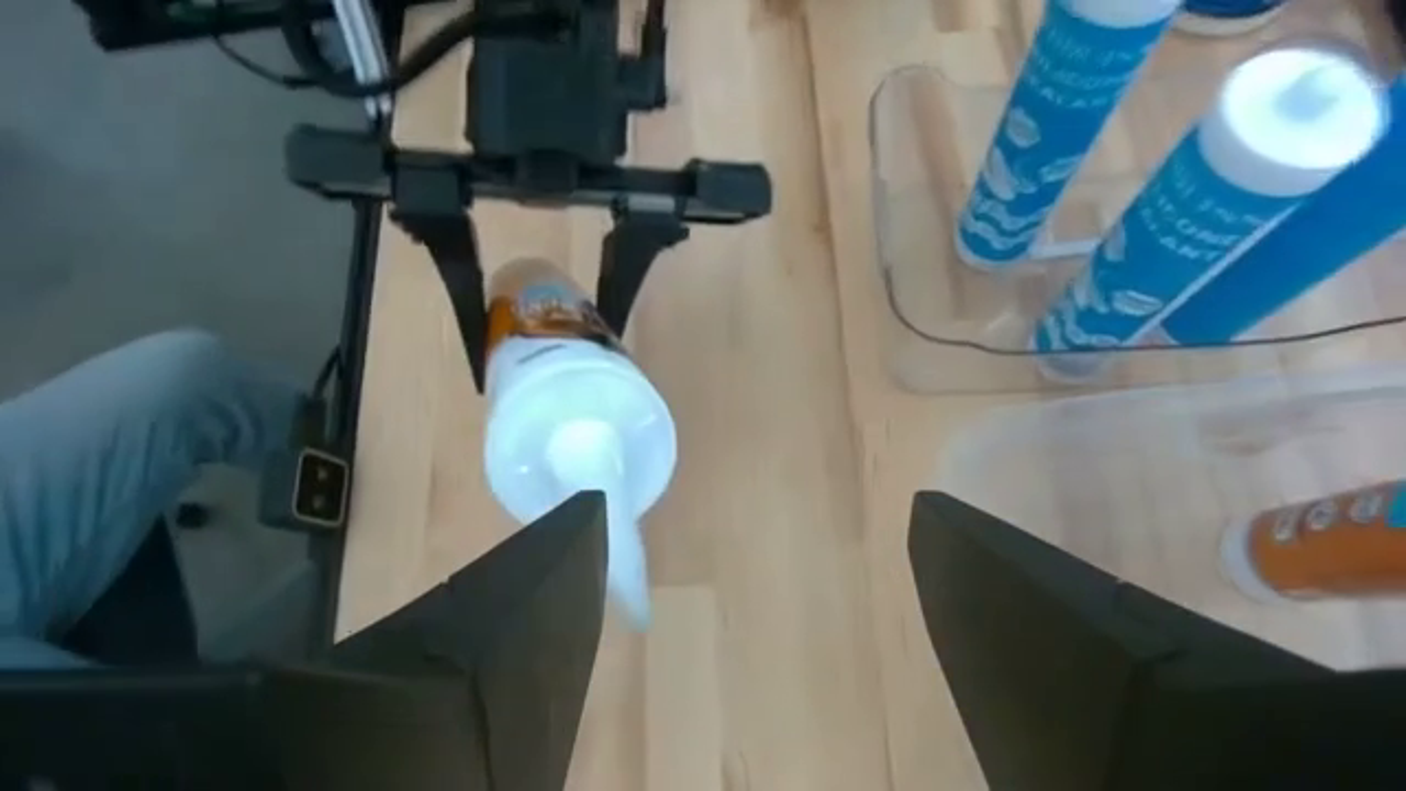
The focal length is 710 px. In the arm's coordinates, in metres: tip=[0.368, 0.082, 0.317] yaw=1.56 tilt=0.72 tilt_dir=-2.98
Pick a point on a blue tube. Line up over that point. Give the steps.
Blue tube: pixel (1349, 218)
Spot straight below the gripper: (799, 619)
Error right in the image: about 0.232 m
Error up in the image: about 0.148 m
Image right, in the arm's axes = (cos(yaw), sin(yaw)) = (cos(1.56), sin(1.56)) = (0.011, 1.000)
Image up, in the arm's axes = (-sin(yaw), cos(yaw)) = (-1.000, 0.011)
Move = error right * image right + error up * image up = 0.232 * (0.011, 1.000) + 0.148 * (-1.000, 0.011) = (-0.145, 0.234) m
Goal = tip + move = (0.368, 0.082) + (-0.145, 0.234) = (0.223, 0.316) m
Distance to move = sqrt((-0.145)^2 + 0.234^2) = 0.275 m
Lined up already (within 0.02 m)? 0.275 >= 0.02, so no
